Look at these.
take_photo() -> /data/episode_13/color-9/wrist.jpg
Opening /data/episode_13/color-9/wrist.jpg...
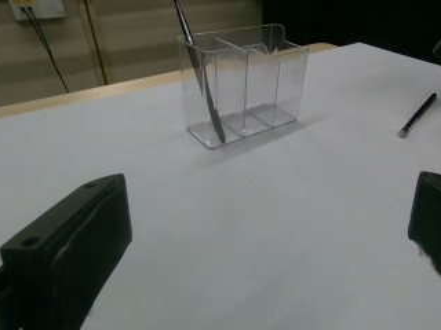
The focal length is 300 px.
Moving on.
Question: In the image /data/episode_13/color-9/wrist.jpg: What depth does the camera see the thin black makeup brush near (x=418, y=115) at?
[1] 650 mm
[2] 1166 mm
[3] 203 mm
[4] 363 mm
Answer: 4

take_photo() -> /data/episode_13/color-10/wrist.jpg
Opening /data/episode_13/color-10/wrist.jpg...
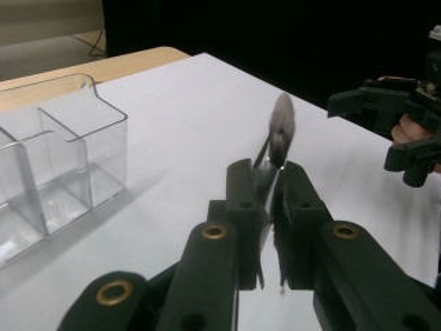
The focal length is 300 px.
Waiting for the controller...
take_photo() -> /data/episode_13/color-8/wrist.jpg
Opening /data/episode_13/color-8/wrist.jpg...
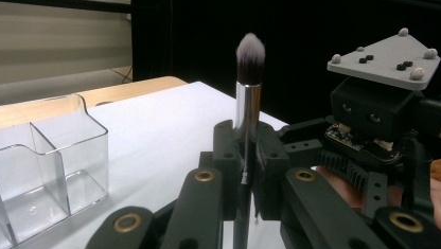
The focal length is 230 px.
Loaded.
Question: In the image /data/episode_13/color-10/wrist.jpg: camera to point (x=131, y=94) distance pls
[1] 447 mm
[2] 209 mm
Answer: 1

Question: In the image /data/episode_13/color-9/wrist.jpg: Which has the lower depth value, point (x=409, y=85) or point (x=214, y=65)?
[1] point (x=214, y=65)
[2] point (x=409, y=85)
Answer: 1

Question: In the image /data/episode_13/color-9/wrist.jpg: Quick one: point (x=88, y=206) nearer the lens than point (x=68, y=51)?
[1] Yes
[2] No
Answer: 1

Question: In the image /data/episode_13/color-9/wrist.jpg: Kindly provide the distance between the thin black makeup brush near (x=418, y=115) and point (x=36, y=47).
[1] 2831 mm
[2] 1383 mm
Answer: 2

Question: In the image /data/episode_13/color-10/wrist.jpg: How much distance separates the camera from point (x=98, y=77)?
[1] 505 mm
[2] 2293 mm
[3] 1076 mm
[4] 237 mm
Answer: 1

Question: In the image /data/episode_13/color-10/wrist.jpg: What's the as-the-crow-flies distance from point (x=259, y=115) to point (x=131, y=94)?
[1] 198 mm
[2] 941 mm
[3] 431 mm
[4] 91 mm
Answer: 1

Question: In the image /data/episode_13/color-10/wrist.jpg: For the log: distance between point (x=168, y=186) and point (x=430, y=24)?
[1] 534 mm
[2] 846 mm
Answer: 2

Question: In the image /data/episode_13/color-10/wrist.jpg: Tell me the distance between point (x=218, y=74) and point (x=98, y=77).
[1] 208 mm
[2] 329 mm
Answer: 1

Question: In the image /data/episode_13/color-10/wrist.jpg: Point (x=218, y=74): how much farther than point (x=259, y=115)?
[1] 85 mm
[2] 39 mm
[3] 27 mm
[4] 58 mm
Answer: 1

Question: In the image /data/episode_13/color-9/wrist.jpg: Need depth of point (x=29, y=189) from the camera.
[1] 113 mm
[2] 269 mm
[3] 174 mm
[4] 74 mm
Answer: 2

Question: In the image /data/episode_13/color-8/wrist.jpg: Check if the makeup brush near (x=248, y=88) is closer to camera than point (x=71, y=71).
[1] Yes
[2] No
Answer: 1

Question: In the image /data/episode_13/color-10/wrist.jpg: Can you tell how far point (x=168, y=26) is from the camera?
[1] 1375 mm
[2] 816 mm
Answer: 1

